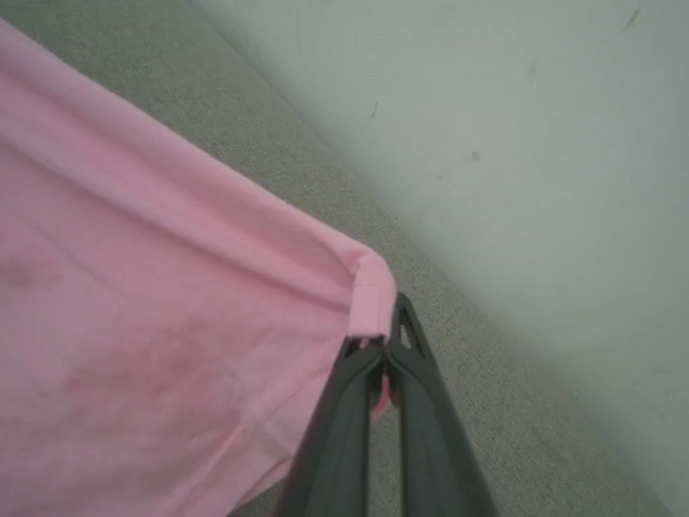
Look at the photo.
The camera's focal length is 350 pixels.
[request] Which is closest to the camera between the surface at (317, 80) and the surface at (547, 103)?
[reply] the surface at (547, 103)
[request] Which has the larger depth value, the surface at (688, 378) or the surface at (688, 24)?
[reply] the surface at (688, 378)
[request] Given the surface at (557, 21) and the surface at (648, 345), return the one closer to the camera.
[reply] the surface at (557, 21)
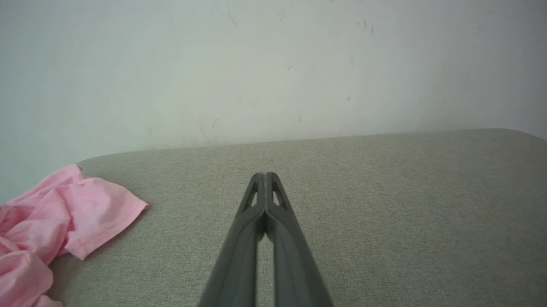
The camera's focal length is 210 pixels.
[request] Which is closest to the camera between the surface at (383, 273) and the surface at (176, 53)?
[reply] the surface at (383, 273)
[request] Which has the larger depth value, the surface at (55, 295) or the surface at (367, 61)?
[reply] the surface at (367, 61)
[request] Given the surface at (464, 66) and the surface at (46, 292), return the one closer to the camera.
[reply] the surface at (46, 292)
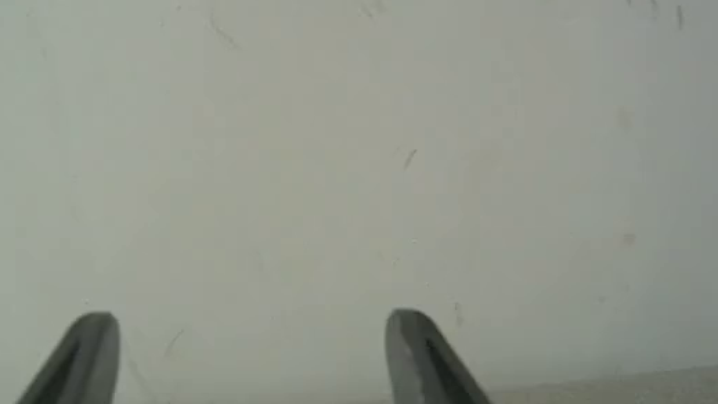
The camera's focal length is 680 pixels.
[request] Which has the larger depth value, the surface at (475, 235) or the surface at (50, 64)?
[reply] the surface at (475, 235)
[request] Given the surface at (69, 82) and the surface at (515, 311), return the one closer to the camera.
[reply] the surface at (69, 82)
